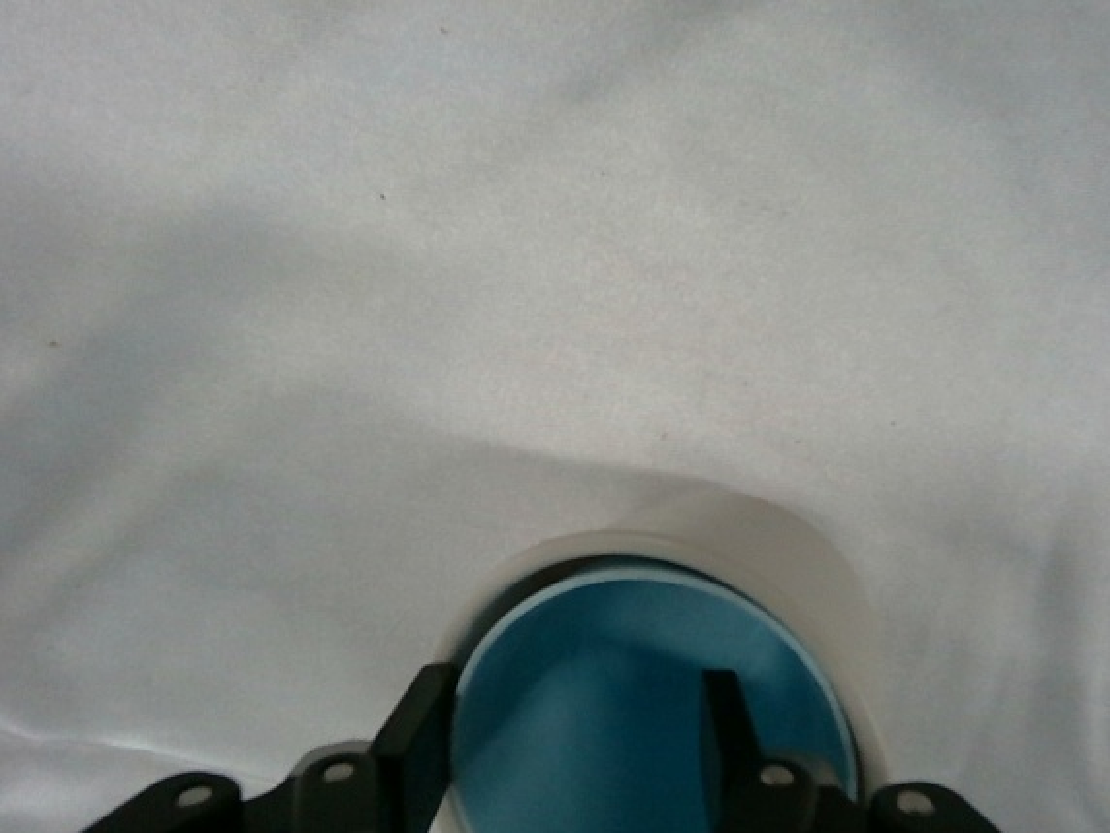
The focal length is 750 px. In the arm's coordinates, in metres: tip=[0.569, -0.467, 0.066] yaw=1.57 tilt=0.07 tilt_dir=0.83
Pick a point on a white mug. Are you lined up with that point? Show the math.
White mug: pixel (825, 573)
Going straight down, the gripper lands at: (580, 716)
Gap right in the image: about 0.071 m
Gap up in the image: about 0.016 m
Image right, in the arm's axes = (cos(yaw), sin(yaw)) = (cos(1.57), sin(1.57)) = (0.001, 1.000)
Image up, in the arm's axes = (-sin(yaw), cos(yaw)) = (-1.000, 0.001)
Move = gap right * image right + gap up * image up = 0.071 * (0.001, 1.000) + 0.016 * (-1.000, 0.001) = (-0.016, 0.071) m
Goal = tip + move = (0.569, -0.467) + (-0.016, 0.071) = (0.553, -0.396) m
Distance to move = sqrt((-0.016)^2 + 0.071^2) = 0.073 m
Lined up (within 0.02 m)? 0.073 >= 0.02, so no
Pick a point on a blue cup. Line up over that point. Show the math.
Blue cup: pixel (641, 748)
Going straight down, the gripper lands at: (580, 716)
Gap right in the image: about 0.014 m
Gap up in the image: about -0.009 m
Image right, in the arm's axes = (cos(yaw), sin(yaw)) = (cos(1.57), sin(1.57)) = (0.001, 1.000)
Image up, in the arm's axes = (-sin(yaw), cos(yaw)) = (-1.000, 0.001)
Move = gap right * image right + gap up * image up = 0.014 * (0.001, 1.000) + (-0.009) * (-1.000, 0.001) = (0.009, 0.014) m
Goal = tip + move = (0.569, -0.467) + (0.009, 0.014) = (0.578, -0.453) m
Distance to move = sqrt(0.009^2 + 0.014^2) = 0.017 m
Lined up to begin with (within 0.02 m)? 0.017 < 0.02, so yes
